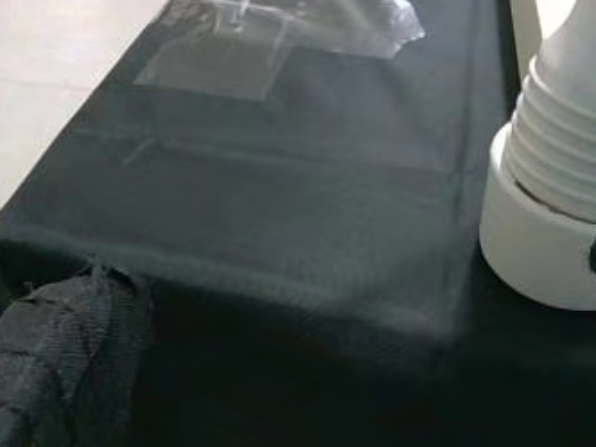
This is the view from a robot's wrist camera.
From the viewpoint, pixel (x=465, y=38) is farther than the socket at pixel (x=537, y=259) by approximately 11.3 centimeters.
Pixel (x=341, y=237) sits 20.6 centimeters from the camera.
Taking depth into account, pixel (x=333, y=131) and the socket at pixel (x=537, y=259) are 8.8 centimeters apart.
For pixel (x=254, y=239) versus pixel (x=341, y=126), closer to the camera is pixel (x=254, y=239).
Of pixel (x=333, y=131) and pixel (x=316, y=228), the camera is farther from pixel (x=333, y=131).
